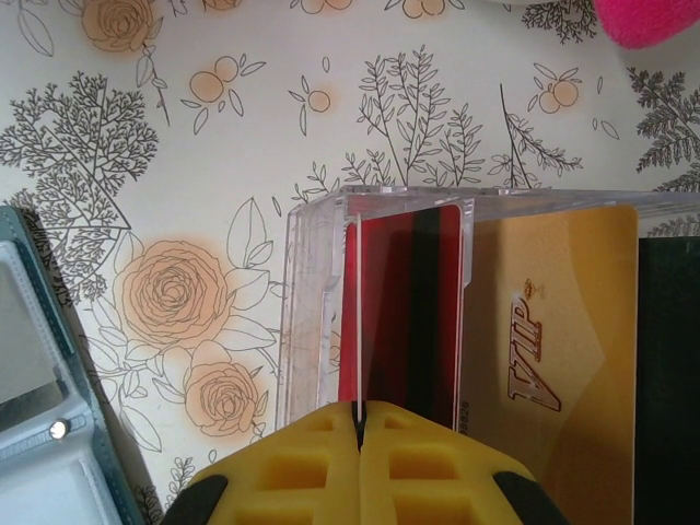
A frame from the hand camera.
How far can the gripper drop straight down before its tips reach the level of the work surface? 2.4 inches
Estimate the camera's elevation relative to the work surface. 6.1 inches
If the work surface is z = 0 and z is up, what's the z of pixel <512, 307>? 1.5 inches
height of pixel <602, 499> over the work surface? 2.3 inches
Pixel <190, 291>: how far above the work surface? 0.0 inches
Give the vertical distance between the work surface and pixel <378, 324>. 1.9 inches
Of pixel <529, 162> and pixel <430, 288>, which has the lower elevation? Pixel <529, 162>
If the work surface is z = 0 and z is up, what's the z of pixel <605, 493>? 2.4 inches
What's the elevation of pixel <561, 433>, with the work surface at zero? 2.0 inches
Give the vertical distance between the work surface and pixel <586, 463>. 2.2 inches
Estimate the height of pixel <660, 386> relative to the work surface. 2.4 inches
